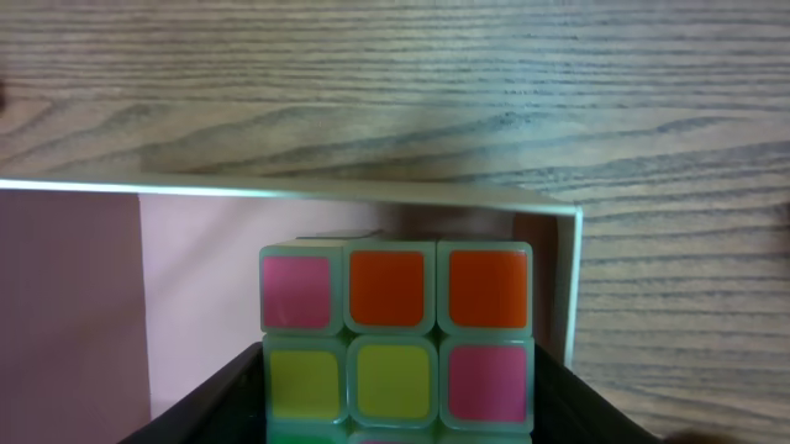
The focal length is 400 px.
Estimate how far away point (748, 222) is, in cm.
16.5
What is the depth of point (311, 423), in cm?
8.2
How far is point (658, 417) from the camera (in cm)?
18.0
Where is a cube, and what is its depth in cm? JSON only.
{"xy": [393, 361], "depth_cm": 8.0}
